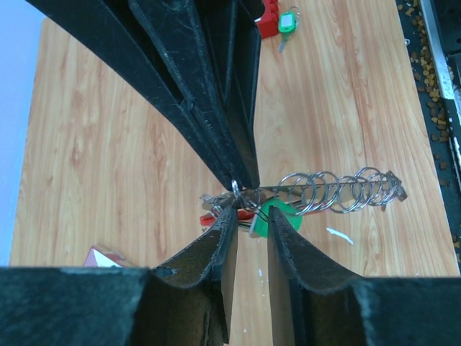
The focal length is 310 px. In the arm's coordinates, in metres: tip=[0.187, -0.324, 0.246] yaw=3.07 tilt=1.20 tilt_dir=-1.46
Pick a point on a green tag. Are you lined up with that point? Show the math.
Green tag: at (287, 25)
Where the gripper would land if lowered straight down: (339, 242)
Gap right in the picture ≈ -0.049 m
Gap up in the picture ≈ 0.293 m
Picture right, in the arm's axes = (cos(yaw), sin(yaw)) = (cos(3.07), sin(3.07)) = (-0.997, 0.072)
Picture up, in the arm's axes = (-sin(yaw), cos(yaw)) = (-0.072, -0.997)
Move = gap right × picture right + gap up × picture up = -0.049 × (-0.997, 0.072) + 0.293 × (-0.072, -0.997) = (0.028, -0.296) m
Goal = tip + move = (0.187, -0.324) + (0.028, -0.296) = (0.215, -0.620) m
Length of the move = √(0.028² + (-0.296)²) = 0.297 m
Lined up (within 0.02 m)? 0.297 ≥ 0.02, so no
